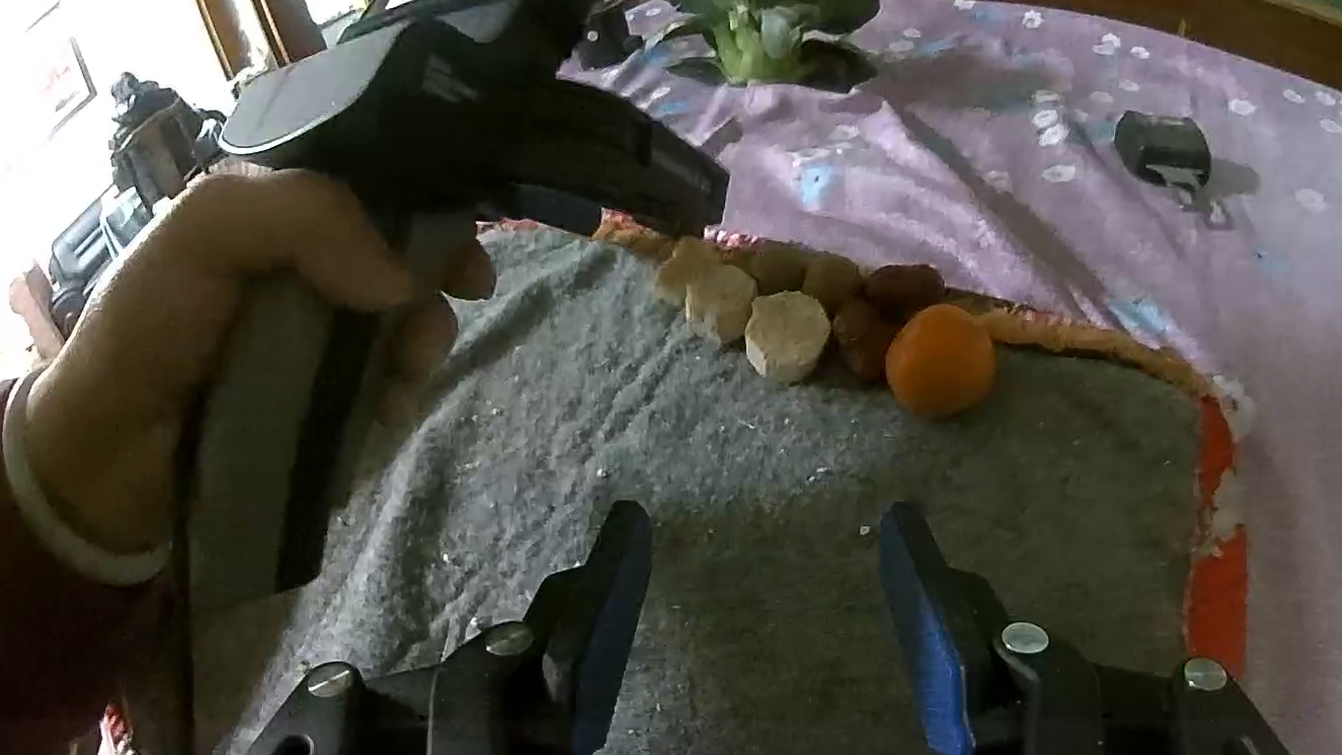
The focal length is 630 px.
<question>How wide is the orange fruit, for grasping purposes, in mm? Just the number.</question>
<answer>34</answer>
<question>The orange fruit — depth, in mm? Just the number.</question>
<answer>179</answer>
